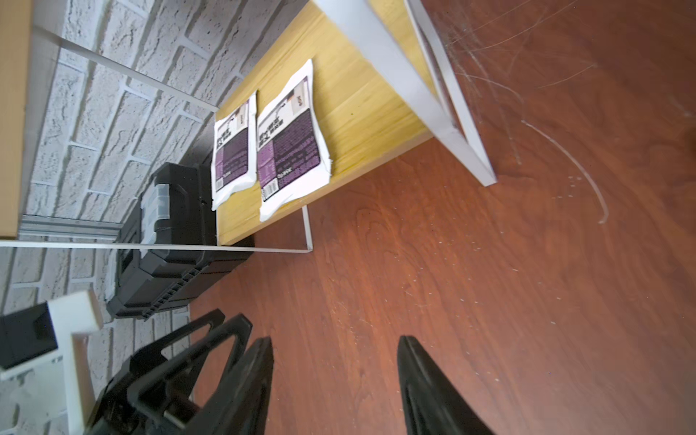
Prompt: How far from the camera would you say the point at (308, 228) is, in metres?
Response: Approximately 0.440 metres.

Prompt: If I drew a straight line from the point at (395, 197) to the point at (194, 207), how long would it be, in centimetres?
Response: Approximately 38.5 centimetres.

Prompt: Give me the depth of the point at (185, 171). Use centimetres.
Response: Approximately 50.0 centimetres.

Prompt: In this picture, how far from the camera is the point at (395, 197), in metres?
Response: Approximately 0.343 metres.

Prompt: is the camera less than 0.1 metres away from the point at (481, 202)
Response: Nope.

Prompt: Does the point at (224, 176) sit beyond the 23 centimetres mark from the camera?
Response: Yep.

